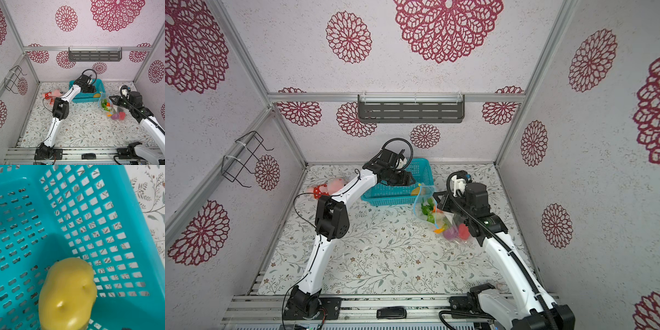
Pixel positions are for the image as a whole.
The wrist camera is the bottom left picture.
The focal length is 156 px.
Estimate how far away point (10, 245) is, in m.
0.189
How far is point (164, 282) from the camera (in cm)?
15.4
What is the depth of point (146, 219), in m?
0.333
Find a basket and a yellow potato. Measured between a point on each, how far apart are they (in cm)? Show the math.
Basket: pixel (130, 189), depth ≈ 14.6 cm
Yellow potato: pixel (67, 303), depth ≈ 15.7 cm
Offset across the image ≈ 11.9 cm
Depth offset = 15.7 - 14.6 = 1.1 cm
Total distance = sqrt(offset across the image^2 + depth offset^2) = sqrt(11.9^2 + 1.1^2) = 12.0 cm
